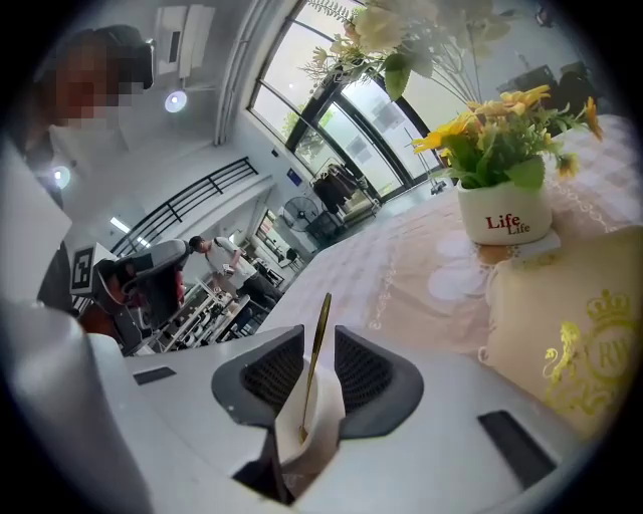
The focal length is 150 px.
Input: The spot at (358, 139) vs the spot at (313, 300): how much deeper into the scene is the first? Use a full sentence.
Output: Relative to the camera, the spot at (358, 139) is deeper than the spot at (313, 300) by 2.11 meters.
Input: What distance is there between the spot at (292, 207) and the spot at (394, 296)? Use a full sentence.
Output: The segment joining the spot at (292, 207) and the spot at (394, 296) has a length of 3.60 meters.
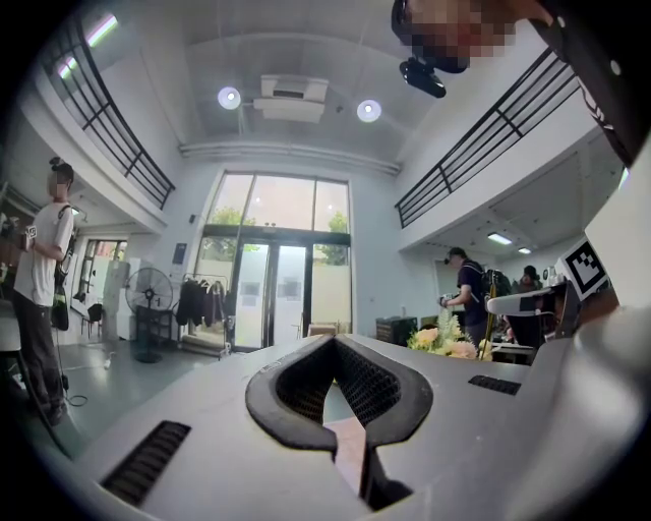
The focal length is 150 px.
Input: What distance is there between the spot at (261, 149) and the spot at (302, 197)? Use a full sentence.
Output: The segment joining the spot at (261, 149) and the spot at (302, 197) has a length of 1.63 meters.
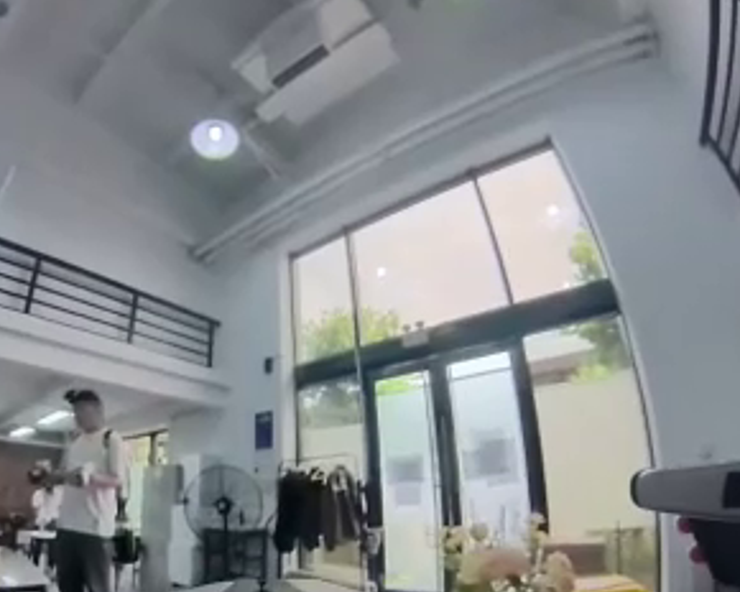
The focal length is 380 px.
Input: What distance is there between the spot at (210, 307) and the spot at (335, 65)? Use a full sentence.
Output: The segment joining the spot at (210, 307) and the spot at (335, 65) has a length of 3.51 meters.
